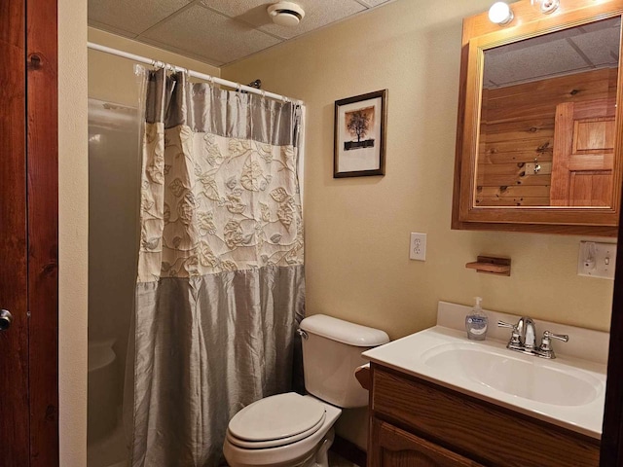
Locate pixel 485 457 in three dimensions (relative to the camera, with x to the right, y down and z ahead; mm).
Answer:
(482, 623, 1103)

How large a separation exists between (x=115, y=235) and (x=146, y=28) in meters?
1.13

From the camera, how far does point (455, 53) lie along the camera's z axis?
1614 millimetres

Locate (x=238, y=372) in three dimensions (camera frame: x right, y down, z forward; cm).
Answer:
(-37, 70, 199)

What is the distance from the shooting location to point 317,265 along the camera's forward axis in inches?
86.8

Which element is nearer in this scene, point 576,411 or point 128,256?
point 576,411

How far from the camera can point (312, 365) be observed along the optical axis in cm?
198

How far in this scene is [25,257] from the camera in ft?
3.96

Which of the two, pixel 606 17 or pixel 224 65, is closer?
pixel 606 17

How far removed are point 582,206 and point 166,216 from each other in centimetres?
159

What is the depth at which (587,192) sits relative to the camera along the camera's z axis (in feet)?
4.07

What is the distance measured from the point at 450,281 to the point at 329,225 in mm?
724

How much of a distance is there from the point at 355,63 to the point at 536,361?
5.02ft

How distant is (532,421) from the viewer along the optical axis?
3.30 ft

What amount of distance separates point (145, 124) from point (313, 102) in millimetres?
920

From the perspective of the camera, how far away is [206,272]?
72.7 inches

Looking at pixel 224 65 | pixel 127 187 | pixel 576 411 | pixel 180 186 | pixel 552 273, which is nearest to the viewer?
pixel 576 411

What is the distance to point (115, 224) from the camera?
6.88 ft

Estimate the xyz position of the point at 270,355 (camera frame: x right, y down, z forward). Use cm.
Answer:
(-22, 65, 212)

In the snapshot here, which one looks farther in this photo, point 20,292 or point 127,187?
point 127,187

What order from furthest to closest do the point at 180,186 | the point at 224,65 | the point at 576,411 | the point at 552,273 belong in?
the point at 224,65 → the point at 180,186 → the point at 552,273 → the point at 576,411

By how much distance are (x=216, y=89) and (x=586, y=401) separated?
72.5 inches

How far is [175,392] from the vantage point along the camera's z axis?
1.83m
